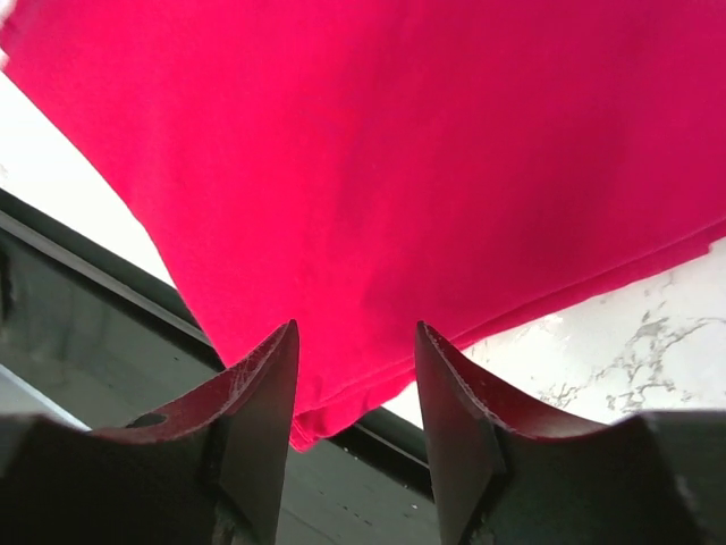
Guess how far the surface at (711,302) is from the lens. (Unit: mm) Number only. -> 146
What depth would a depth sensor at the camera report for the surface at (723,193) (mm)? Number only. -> 129
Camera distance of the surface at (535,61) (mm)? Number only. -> 133
